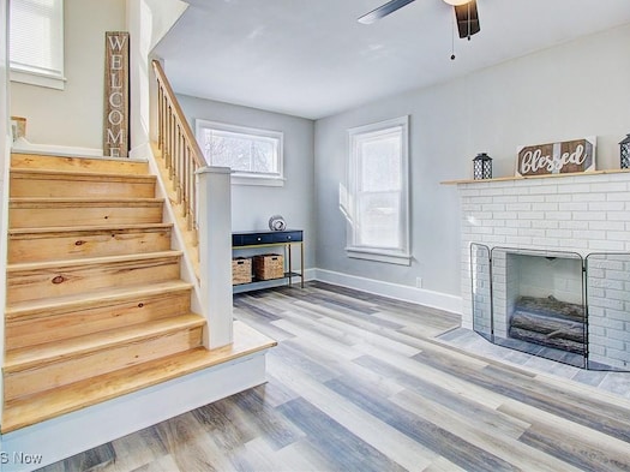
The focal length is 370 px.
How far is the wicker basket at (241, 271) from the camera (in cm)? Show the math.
Edges: (241, 257), (241, 284)
Actual size ≈ 34.0 cm
Apparent size = 284 − 257 = 27 px
Distance = focal length × actual size / apparent size = 370 × 34.0 / 27 = 465.9 cm
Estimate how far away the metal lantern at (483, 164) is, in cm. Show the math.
Edges: (482, 152), (482, 179)
Actual size ≈ 25.8 cm
Apparent size = 179 − 152 = 27 px
Distance = focal length × actual size / apparent size = 370 × 25.8 / 27 = 353.6 cm
